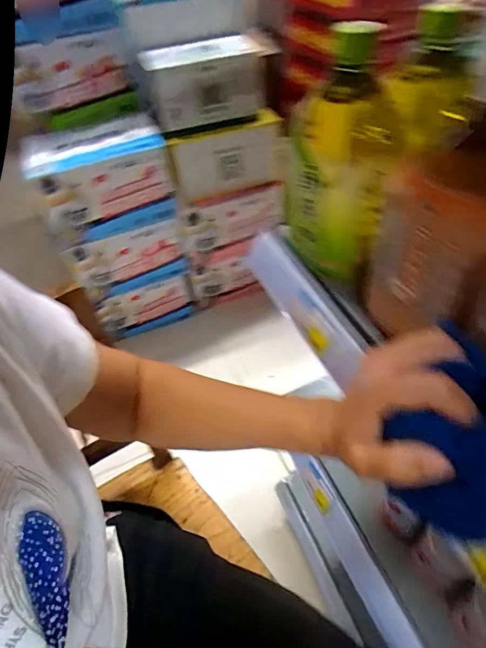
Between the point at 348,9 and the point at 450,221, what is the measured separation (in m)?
1.162

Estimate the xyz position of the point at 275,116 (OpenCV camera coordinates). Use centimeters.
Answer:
(9.7, -62.4, 123.4)

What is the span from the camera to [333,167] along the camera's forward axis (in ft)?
1.053

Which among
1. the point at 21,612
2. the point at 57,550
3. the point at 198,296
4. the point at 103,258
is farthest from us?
the point at 198,296

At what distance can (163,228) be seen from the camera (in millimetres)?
1305

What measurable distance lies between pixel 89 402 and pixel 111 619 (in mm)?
223

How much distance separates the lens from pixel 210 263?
1.484 metres

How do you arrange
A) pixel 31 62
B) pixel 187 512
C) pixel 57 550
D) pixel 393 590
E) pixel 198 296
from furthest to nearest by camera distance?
pixel 198 296, pixel 31 62, pixel 187 512, pixel 393 590, pixel 57 550

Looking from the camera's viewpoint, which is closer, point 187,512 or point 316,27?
point 187,512

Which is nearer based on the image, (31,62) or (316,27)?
(31,62)

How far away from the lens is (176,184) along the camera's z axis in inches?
47.83

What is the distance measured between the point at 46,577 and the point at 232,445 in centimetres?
16.3

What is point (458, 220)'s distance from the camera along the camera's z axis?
0.240 metres

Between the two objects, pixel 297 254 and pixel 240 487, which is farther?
pixel 240 487

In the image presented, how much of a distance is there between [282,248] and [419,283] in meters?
0.185

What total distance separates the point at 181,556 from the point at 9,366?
41.5cm

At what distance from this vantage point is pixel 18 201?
3.728 ft

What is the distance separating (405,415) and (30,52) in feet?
4.131

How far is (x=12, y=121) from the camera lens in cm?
110.1

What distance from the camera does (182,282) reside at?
4.875ft

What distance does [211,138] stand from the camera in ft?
3.723

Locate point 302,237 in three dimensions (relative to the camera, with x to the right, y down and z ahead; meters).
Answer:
(0.059, -0.086, 0.409)

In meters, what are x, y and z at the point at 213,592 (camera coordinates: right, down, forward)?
(-0.039, 0.353, 0.539)
